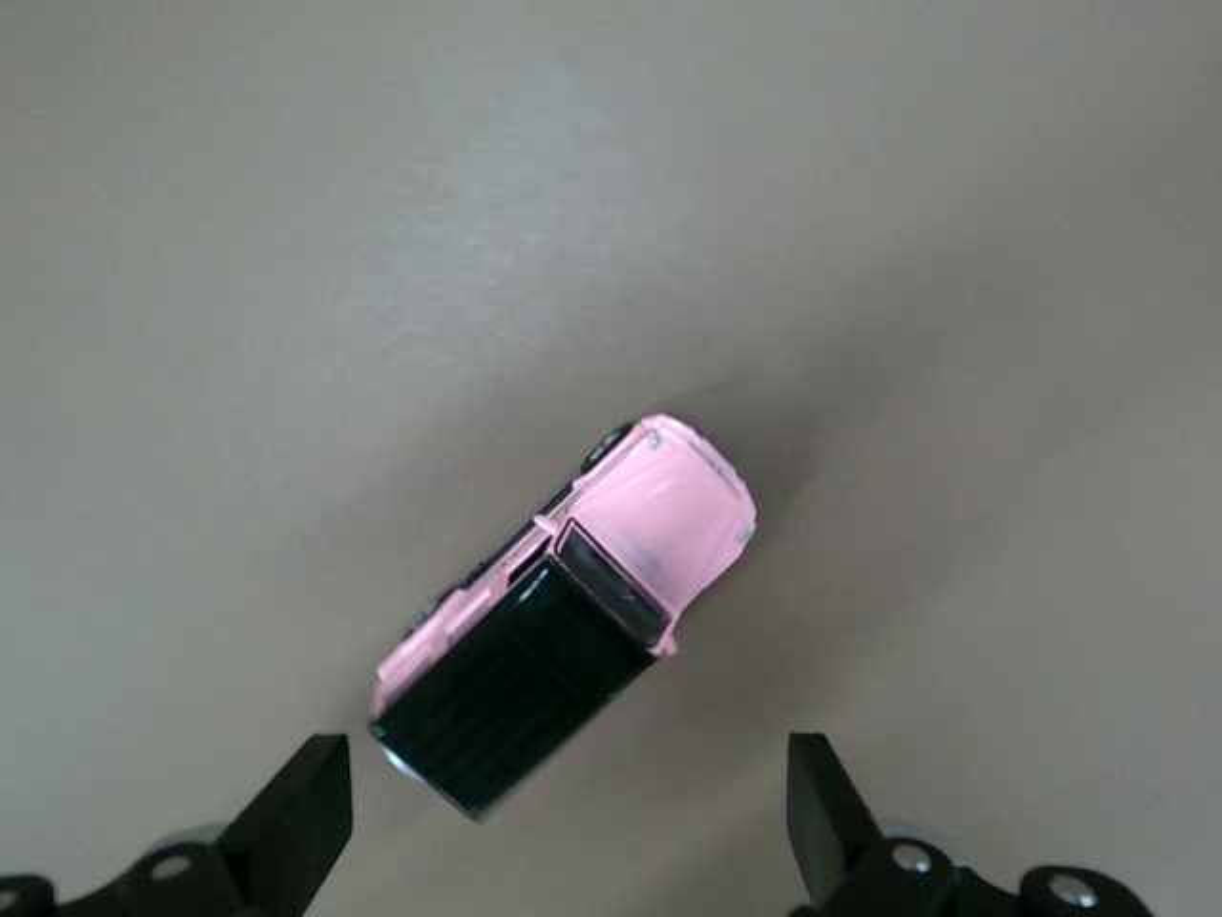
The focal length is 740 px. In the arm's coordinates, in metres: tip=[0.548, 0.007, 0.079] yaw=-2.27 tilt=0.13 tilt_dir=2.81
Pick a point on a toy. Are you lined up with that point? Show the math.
Toy: at (520, 654)
Spot straight below the gripper: (572, 661)
Error right in the picture: about -0.015 m
Error up in the picture: about 0.003 m
Picture right, in the arm's axes = (cos(yaw), sin(yaw)) = (cos(-2.27), sin(-2.27)) = (-0.644, -0.765)
Picture up, in the arm's axes = (-sin(yaw), cos(yaw)) = (0.765, -0.644)
Move = error right * picture right + error up * picture up = -0.015 * (-0.644, -0.765) + 0.003 * (0.765, -0.644) = (0.012, 0.010) m
New position = tip + move = (0.548, 0.007) + (0.012, 0.010) = (0.560, 0.017) m
Distance to move = sqrt(0.012^2 + 0.010^2) = 0.016 m
Lined up (within 0.02 m)? 0.016 < 0.02, so yes
